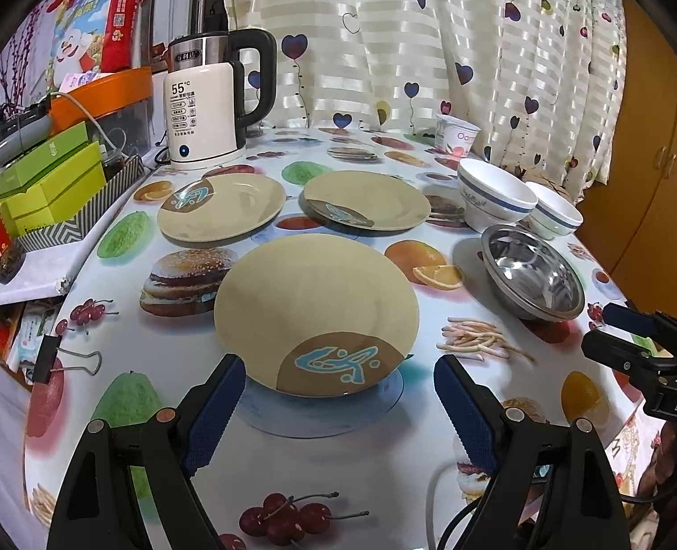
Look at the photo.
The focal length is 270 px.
Question: i need the depth for the spot at (232, 224)
Answer: That's 26.4 cm.

Question: In this picture, how far from the camera is the spot at (360, 407)?
Answer: Approximately 15.3 cm.

Question: camera to the spot at (446, 175) distance pls
Answer: It's 44.9 cm away.

Question: Less than 5 cm between the lens and the spot at (286, 487)? Yes or no?
Answer: No.

Question: Is the spot at (126, 178) nearer than 70 cm to the camera or not? Yes or no?
Answer: Yes.

